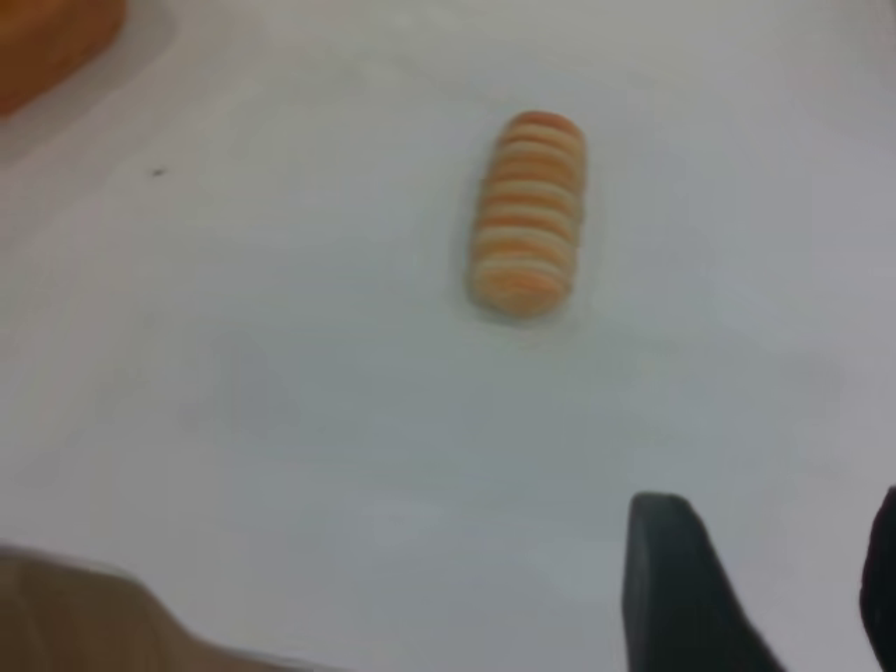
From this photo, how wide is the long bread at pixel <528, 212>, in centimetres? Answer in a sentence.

The estimated width of the long bread at pixel <528, 212> is 6.3 cm.

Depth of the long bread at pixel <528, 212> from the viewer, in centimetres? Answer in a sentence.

In this image, the depth of the long bread at pixel <528, 212> is roughly 49.0 cm.

